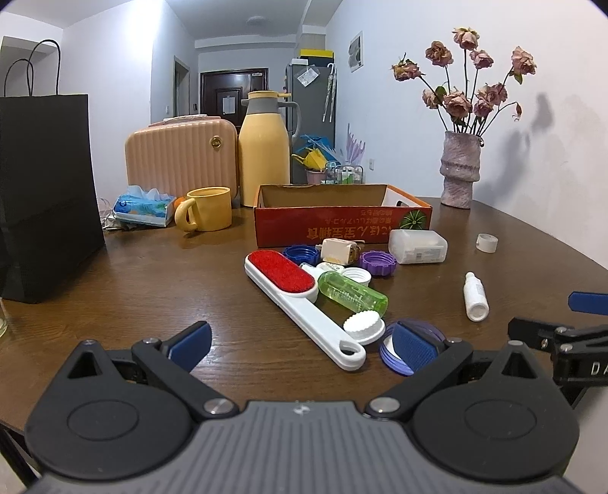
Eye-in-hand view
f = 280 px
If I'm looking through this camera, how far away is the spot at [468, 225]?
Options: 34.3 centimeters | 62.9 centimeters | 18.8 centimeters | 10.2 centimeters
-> 62.9 centimeters
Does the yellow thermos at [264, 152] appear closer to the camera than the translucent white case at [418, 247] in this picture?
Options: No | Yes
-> No
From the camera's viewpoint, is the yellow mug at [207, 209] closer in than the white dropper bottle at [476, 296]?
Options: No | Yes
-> No
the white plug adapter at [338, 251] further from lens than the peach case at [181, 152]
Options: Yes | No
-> No
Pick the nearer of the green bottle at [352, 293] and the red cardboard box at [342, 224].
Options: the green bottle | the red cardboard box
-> the green bottle
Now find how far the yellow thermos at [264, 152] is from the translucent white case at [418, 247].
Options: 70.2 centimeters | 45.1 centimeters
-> 45.1 centimeters
